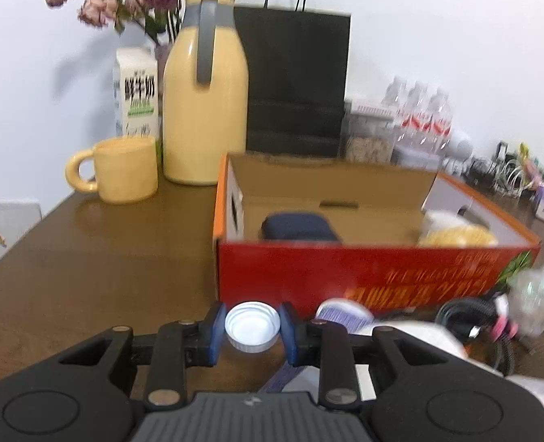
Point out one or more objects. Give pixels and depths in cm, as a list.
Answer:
- red box (373, 272): 19.8 cm
- small white cap (252, 327): 12.6 cm

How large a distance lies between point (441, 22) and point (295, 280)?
793 mm

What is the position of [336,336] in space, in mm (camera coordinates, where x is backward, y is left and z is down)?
(-93, -22, 38)

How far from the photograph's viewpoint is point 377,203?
0.434m

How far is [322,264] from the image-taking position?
0.190m

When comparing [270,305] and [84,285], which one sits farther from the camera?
[84,285]

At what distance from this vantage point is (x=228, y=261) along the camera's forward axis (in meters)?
0.182

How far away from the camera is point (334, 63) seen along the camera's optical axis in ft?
1.707

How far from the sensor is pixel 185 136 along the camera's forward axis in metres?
0.431

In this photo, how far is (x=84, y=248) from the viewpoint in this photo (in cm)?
27.7

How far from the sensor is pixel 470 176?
69.9 cm

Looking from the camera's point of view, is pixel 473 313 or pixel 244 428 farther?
pixel 473 313

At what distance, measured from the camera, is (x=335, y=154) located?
1.957ft

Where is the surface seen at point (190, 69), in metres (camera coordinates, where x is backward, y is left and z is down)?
(-0.383, 0.113, -0.218)

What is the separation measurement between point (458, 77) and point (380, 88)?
9.80 inches

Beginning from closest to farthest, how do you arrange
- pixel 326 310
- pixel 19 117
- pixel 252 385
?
pixel 252 385 < pixel 326 310 < pixel 19 117

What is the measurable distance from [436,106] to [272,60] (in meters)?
0.431

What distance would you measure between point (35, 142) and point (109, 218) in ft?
1.913
